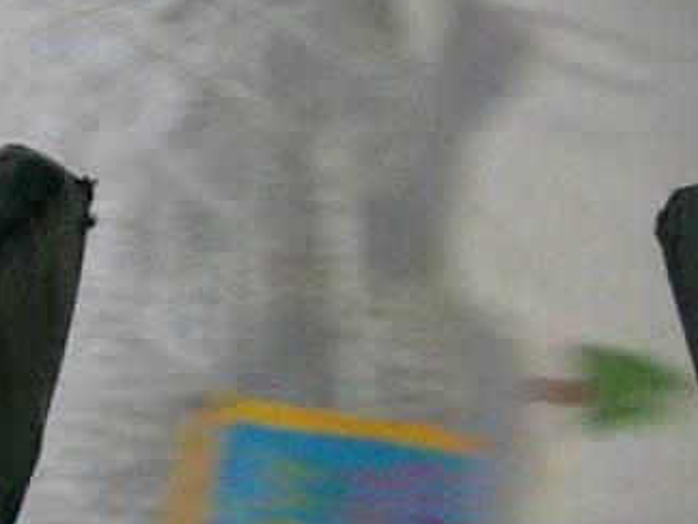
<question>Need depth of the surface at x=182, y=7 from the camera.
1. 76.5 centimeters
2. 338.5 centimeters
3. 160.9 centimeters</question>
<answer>1. 76.5 centimeters</answer>
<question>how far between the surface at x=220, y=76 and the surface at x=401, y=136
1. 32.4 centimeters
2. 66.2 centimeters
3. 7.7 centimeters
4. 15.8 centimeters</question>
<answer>4. 15.8 centimeters</answer>
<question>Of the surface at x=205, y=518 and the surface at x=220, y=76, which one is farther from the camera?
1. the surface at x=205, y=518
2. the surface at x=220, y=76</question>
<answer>2. the surface at x=220, y=76</answer>
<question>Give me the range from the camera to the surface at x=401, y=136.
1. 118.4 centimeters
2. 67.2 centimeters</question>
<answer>2. 67.2 centimeters</answer>
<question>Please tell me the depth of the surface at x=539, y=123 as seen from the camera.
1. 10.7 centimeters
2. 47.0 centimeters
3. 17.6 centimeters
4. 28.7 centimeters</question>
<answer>2. 47.0 centimeters</answer>
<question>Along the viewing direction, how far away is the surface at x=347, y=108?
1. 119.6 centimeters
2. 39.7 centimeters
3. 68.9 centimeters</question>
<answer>3. 68.9 centimeters</answer>
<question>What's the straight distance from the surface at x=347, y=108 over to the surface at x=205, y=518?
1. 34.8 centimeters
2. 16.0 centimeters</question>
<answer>1. 34.8 centimeters</answer>
